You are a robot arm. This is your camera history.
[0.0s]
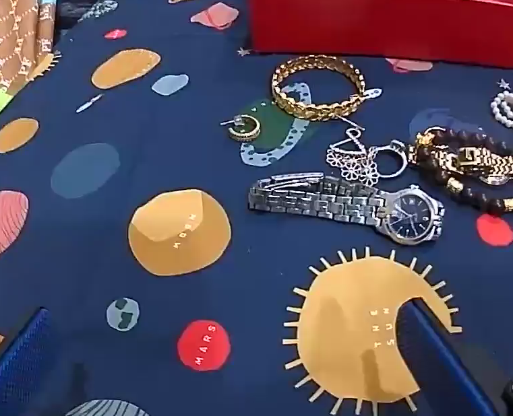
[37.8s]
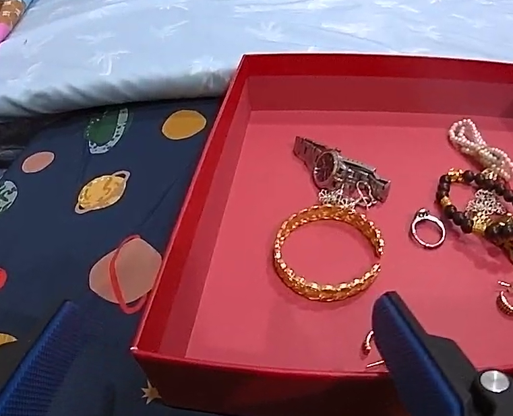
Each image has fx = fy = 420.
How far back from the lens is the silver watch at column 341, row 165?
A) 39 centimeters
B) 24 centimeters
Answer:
B
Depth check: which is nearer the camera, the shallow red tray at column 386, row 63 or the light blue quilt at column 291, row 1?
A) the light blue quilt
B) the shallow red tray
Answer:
B
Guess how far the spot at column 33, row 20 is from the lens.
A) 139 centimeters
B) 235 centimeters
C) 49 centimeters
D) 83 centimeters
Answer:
C
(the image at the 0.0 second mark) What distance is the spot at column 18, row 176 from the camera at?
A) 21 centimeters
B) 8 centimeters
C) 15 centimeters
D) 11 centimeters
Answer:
A
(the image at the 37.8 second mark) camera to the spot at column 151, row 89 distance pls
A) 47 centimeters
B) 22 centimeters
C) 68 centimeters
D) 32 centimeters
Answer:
D
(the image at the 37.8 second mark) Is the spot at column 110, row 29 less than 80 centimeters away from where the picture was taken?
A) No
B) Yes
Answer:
B
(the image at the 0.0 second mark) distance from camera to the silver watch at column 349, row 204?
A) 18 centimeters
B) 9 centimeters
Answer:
A
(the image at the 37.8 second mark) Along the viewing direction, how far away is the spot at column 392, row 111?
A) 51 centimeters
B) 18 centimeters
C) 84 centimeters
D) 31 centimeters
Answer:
D
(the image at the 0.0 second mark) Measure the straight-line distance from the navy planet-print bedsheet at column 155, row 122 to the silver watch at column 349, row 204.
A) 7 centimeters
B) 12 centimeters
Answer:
B
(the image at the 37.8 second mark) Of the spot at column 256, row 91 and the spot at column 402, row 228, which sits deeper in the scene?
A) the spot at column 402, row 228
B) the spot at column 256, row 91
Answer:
B
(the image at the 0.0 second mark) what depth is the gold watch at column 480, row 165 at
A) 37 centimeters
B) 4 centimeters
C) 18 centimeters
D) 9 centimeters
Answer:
C
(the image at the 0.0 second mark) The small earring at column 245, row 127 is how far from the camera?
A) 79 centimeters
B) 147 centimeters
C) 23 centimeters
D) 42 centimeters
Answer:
C
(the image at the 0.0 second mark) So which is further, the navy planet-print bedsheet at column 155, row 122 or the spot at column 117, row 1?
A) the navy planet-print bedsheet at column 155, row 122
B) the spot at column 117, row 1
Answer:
B
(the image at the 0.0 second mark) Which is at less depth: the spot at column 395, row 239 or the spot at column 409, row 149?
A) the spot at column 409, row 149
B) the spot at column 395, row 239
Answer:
B
